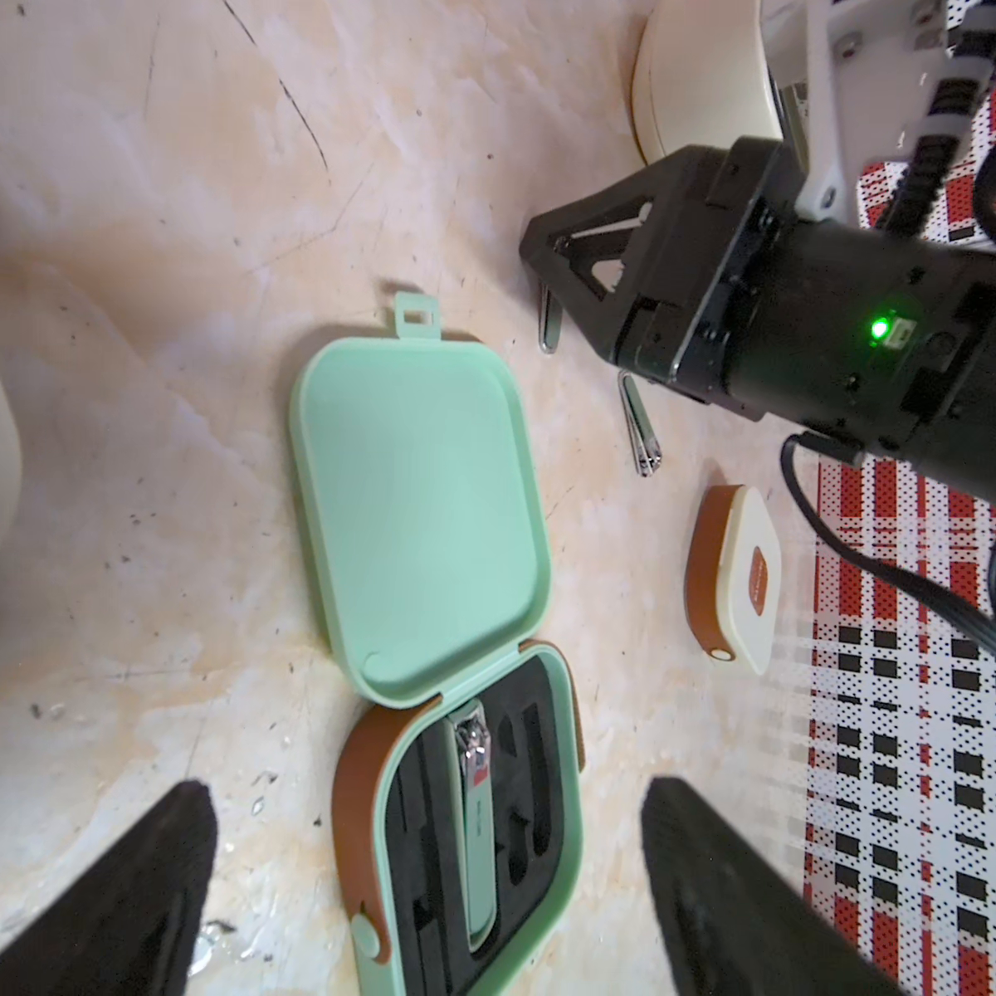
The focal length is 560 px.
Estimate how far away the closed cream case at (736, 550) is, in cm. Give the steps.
Physical size ≈ 11.1 cm
Edges: (724, 660), (744, 485)
Apparent size = √((744 − 724)² + (660 − 485)²) = 176 px
Distance from the camera = focal length × physical size ÷ apparent size = 560 × 11.1 ÷ 176 = 35.3 cm
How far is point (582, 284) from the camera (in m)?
0.221
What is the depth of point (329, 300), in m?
0.168
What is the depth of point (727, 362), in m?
0.186
